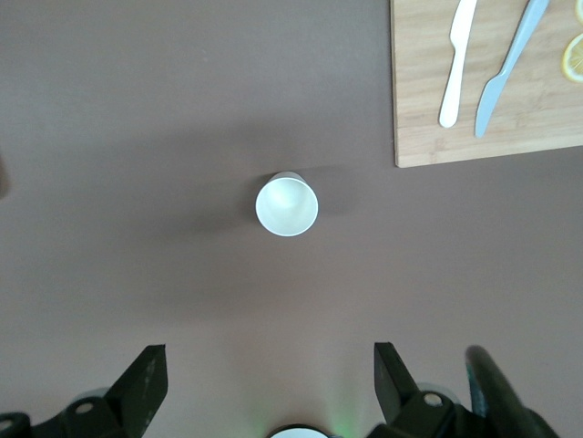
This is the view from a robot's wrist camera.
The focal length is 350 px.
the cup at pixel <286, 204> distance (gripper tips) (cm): 35.0
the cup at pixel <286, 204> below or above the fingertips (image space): above
